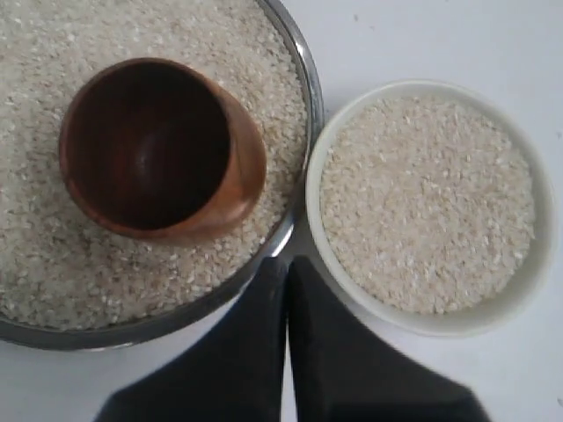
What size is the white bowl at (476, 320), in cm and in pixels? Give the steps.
Actual span ≈ 12.9 cm
Opposite edges: (372, 90), (490, 327)
Span in pixels = sqrt((490 - 372)^2 + (327 - 90)^2) = 265 px
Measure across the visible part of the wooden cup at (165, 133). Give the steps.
Actual span ≈ 7.2 cm
Opposite edges: (149, 239), (176, 63)
Span in pixels = sqrt((176 - 149)^2 + (239 - 63)^2) = 178 px
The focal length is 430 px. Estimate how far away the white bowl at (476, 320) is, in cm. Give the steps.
Distance = focal length * actual span / span in pixels = 430 * 12.9 / 265 = 20.9 cm
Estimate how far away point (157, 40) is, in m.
0.234
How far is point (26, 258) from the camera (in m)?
0.207
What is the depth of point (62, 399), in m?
0.219
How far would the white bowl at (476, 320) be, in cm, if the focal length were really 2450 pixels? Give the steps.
Distance = focal length * actual span / span in pixels = 2450 * 12.9 / 265 = 119.3 cm
